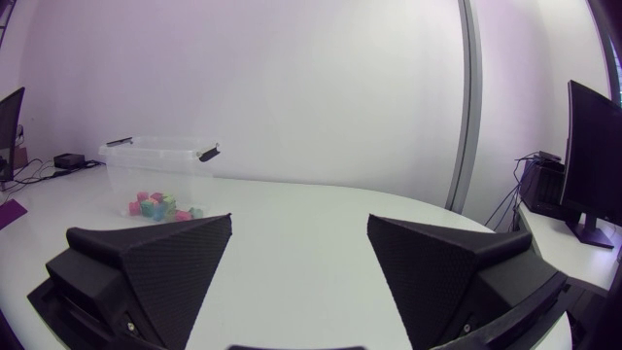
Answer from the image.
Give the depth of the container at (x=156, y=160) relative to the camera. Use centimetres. 36.0 centimetres
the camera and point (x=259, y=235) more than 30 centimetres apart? yes
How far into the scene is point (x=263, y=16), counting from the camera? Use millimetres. 665 millimetres
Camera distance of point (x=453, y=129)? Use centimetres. 79.2 centimetres
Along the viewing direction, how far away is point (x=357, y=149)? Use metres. 0.803 metres
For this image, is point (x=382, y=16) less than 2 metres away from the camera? yes
